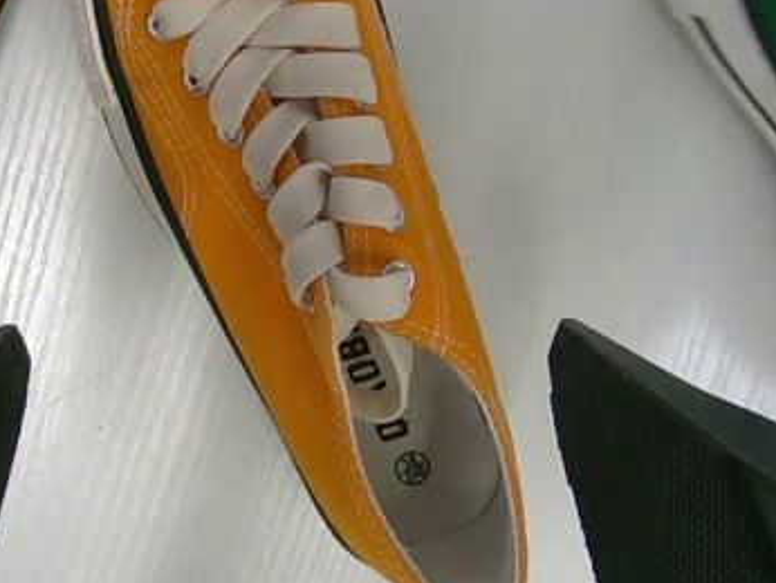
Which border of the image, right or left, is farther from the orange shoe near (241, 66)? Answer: Right
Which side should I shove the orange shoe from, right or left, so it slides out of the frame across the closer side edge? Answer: Right
